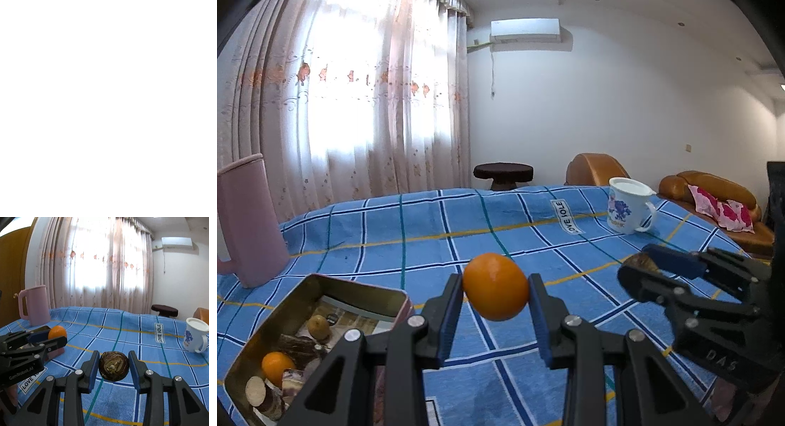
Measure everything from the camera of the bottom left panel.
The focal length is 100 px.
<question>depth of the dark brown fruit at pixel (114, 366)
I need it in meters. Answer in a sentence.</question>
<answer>From the lens, the dark brown fruit at pixel (114, 366) is about 0.095 meters away.</answer>
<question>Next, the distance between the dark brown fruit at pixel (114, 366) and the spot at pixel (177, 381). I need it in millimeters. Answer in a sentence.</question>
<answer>Measured in 3D, the distance from the dark brown fruit at pixel (114, 366) to the spot at pixel (177, 381) is 64 millimeters.</answer>
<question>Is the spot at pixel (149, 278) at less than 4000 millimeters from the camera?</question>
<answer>Yes.</answer>
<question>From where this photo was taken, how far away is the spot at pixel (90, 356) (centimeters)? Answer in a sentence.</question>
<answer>The spot at pixel (90, 356) lies at roughly 24.4 centimeters from the camera.</answer>
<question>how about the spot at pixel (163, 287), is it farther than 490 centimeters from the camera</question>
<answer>No.</answer>
